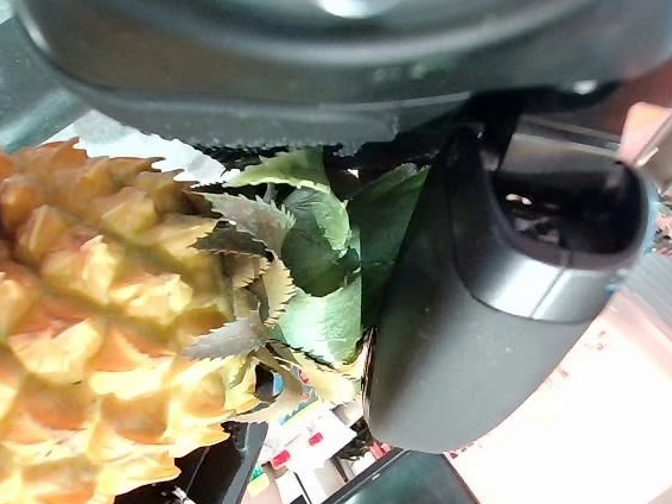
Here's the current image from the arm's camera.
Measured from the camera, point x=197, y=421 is 8.5 centimeters away.
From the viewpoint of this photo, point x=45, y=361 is 7.6 centimeters away.
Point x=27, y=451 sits 7.7 centimeters from the camera.
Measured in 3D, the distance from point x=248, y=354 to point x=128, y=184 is 5.1 centimeters.
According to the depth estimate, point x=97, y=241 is 8.1 centimeters from the camera.
